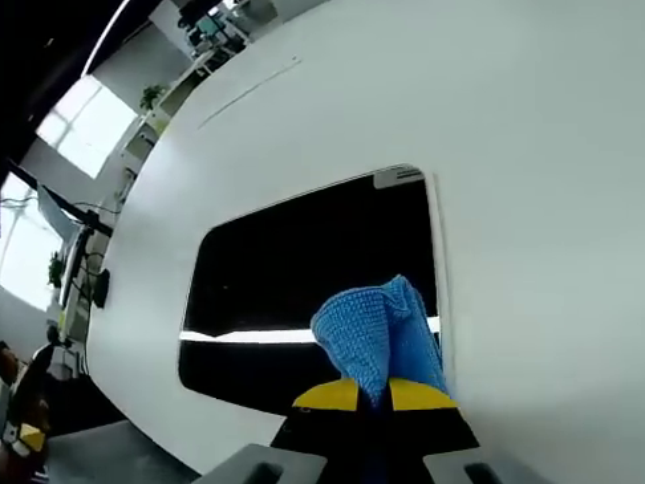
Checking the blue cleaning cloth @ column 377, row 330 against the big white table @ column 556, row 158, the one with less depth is the blue cleaning cloth.
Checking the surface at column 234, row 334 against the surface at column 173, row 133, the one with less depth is the surface at column 234, row 334.
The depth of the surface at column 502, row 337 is 10.5 cm.
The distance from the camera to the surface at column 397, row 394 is 8.2 cm.
